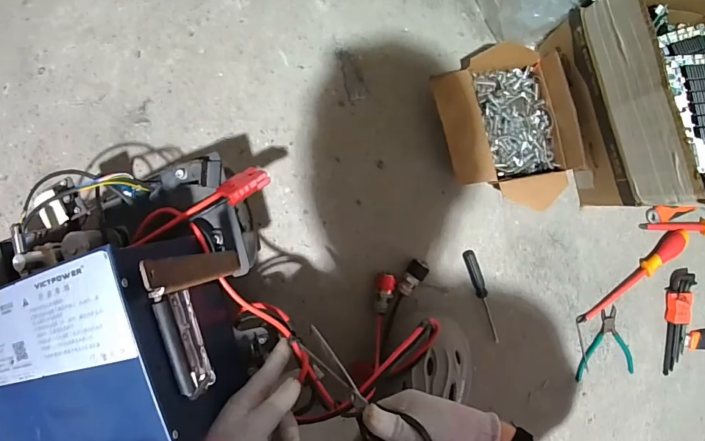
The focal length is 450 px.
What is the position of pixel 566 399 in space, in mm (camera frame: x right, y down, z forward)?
(360, 264, 635)

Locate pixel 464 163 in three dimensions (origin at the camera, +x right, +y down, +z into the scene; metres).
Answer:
(0.149, -0.079, 0.589)

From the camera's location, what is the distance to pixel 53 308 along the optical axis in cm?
27.9

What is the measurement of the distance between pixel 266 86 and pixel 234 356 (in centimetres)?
38.7

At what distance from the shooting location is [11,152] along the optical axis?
0.659m

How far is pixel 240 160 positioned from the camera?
64.8 centimetres

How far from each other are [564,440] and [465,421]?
16.23 inches

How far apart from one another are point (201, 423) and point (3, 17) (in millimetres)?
894

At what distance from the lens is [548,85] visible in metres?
0.571

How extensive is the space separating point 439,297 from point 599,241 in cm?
27.8

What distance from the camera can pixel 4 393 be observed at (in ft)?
0.936

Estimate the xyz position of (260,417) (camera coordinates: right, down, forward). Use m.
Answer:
(-0.077, 0.168, 0.357)

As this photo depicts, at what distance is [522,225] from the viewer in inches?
24.96

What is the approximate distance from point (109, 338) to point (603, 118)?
56.5 centimetres

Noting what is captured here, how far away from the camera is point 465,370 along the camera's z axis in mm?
589

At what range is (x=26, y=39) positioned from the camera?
2.142ft

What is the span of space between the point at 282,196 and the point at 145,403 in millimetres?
401

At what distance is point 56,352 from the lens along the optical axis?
28.1 centimetres
